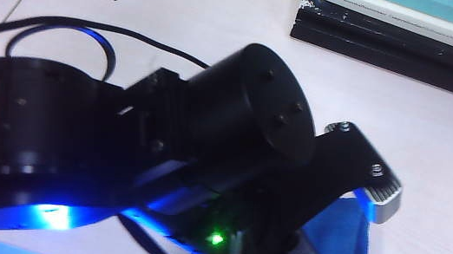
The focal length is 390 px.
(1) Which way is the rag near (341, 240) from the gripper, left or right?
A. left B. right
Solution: B.
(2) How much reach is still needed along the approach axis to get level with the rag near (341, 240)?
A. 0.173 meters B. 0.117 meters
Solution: A.
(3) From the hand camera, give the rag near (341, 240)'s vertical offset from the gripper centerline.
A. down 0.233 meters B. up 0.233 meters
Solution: A.
